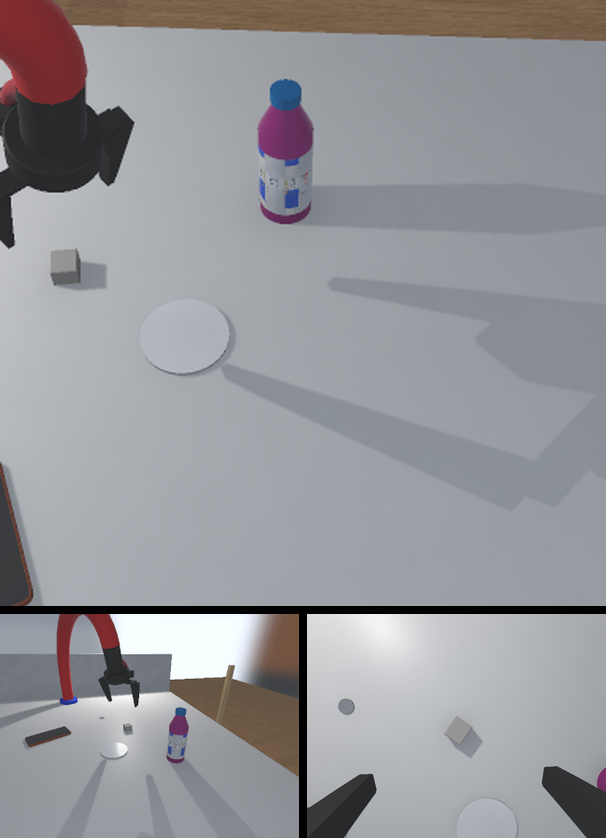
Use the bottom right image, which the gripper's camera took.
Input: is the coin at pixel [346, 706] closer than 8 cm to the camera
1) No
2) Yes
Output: 1
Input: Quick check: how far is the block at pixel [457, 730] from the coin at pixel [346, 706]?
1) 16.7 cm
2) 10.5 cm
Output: 1
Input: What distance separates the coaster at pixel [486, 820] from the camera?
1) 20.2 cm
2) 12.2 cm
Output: 1
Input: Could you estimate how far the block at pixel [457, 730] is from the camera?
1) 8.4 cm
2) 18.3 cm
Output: 2
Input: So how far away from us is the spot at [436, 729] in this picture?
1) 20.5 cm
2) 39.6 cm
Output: 1
